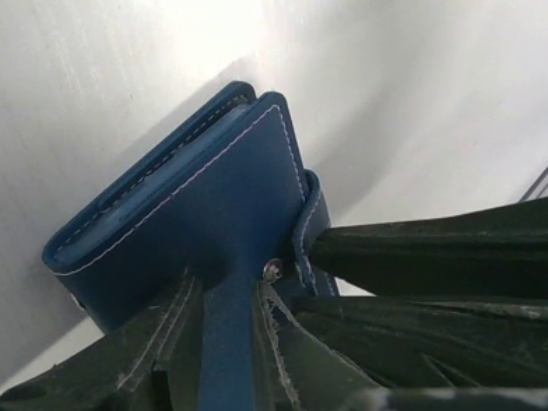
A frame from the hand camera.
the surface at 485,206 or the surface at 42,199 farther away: surface at 485,206
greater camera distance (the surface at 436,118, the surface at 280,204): surface at 436,118
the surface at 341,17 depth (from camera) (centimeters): 18.6
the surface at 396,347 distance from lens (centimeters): 13.9
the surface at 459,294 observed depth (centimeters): 16.3
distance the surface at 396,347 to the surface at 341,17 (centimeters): 11.0
